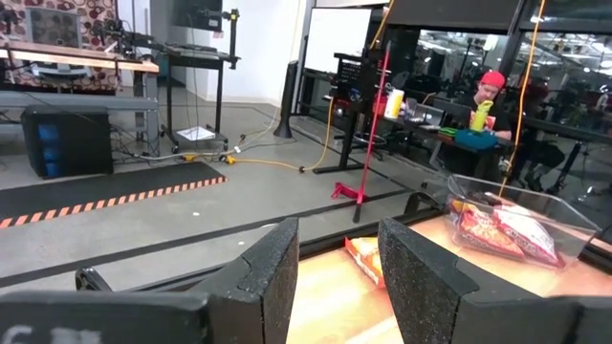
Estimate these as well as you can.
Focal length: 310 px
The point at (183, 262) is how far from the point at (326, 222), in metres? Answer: ~0.98 m.
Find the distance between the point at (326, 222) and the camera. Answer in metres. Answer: ~2.19 m.
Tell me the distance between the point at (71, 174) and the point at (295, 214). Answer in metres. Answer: ~1.61 m.
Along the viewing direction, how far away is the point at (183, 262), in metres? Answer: ~1.60 m.
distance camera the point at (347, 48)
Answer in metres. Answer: ~3.52 m.
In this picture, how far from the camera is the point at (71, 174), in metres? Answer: ~2.17 m.
